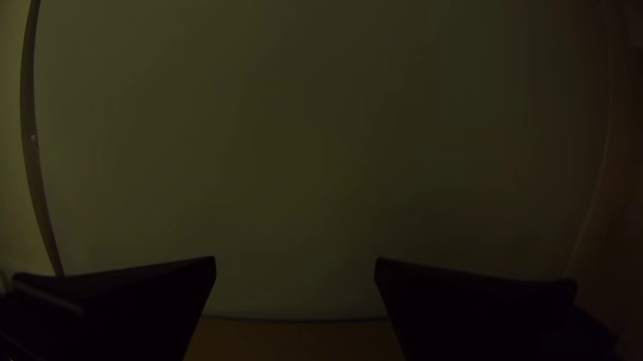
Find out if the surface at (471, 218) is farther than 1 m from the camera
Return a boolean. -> False
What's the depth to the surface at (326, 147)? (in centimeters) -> 46.6 cm.
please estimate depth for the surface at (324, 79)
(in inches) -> 16.7 in.
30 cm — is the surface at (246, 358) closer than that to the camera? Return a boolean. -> False
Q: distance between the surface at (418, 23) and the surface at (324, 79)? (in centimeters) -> 21.1 cm.
